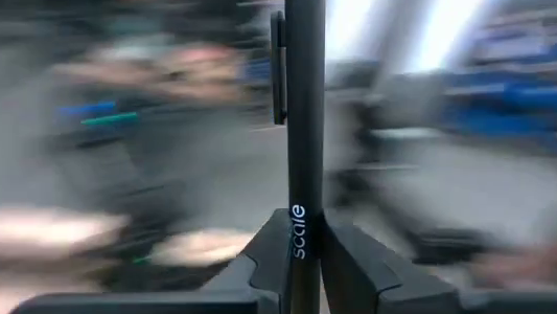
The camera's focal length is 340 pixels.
What's the distance to the black pen at 302,120 from the camera position? Round it. Tell me briefly.
About 9 centimetres.
What's the z-distance of the surface at 41,109 from the camera? Round it. Tell me briefly.
276 centimetres from the camera.
How much is the distance from the surface at 196,117 to the black pen at 302,120? Round it. Answer in a sentence.
It comes to 295 centimetres.
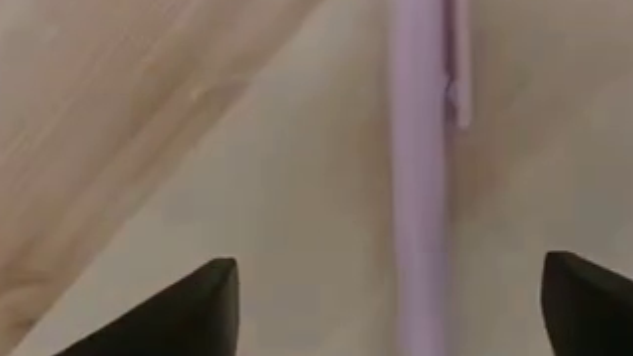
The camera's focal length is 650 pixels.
What's the distance to the pale pink pen at 417,104 from the camera position? Round it. Tell me briefly.
About 11 centimetres.
What's the z-distance of the surface at 52,229 from the camera? Round it. Tell me briefly.
13 centimetres from the camera.
How much is the distance from the surface at 52,229 to the pale pink pen at 417,104? Round it. Answer in a sentence.
It comes to 7 centimetres.
